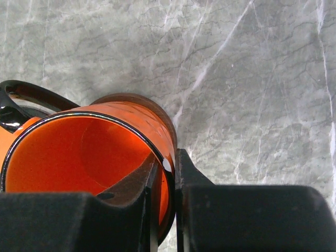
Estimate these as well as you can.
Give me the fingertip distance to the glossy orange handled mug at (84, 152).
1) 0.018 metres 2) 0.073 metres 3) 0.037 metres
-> 2
